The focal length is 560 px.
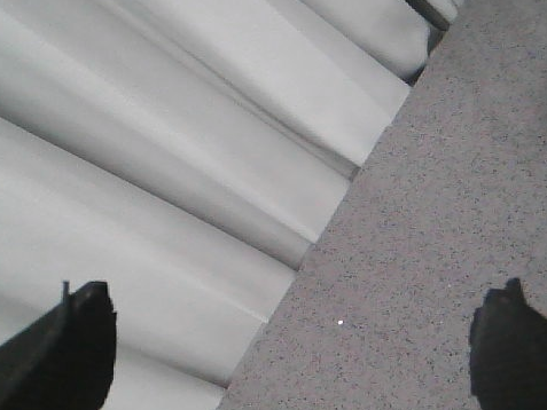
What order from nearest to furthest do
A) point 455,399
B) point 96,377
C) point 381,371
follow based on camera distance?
point 96,377 → point 455,399 → point 381,371

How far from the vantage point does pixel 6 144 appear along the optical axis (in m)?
0.469

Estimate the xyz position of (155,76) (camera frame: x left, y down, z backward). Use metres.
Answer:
(0.112, -0.122, -0.534)

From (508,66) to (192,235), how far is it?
398 millimetres

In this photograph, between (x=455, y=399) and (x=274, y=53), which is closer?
(x=455, y=399)

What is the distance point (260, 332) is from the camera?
67.9 cm

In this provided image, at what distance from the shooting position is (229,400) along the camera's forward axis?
0.660 m

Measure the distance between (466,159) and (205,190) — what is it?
0.925 feet

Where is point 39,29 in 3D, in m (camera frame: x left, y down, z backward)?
(0.190, -0.144, -0.463)

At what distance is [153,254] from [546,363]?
19.46 inches

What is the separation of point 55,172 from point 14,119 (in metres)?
0.061

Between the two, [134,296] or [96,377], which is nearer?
[96,377]

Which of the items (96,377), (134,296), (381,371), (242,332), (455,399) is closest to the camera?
(96,377)

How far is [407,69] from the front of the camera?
2.498 feet

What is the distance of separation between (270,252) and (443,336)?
23.6 cm

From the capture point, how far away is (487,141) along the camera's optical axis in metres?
0.592

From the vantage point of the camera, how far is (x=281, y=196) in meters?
0.639

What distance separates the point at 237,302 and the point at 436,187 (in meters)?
0.252

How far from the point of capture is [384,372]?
543 millimetres

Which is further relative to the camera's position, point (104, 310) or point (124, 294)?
point (124, 294)

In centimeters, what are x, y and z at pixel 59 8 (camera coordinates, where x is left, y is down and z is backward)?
(18.0, -16.5, -47.6)

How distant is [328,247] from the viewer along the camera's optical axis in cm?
67.4

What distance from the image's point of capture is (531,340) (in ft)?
0.303
